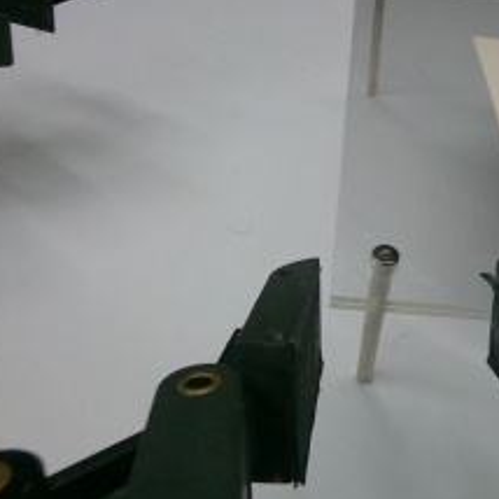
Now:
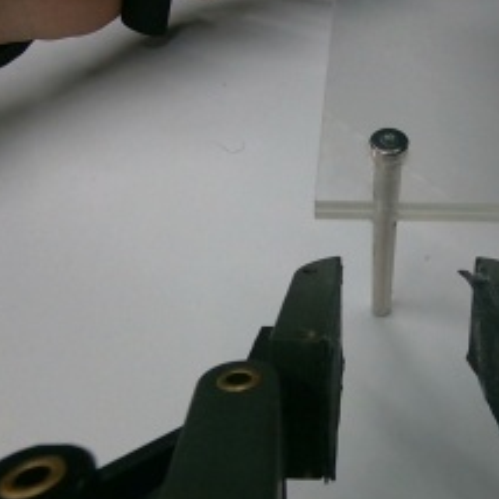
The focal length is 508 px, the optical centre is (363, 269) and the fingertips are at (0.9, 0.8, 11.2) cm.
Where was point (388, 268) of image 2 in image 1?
[374, 344]
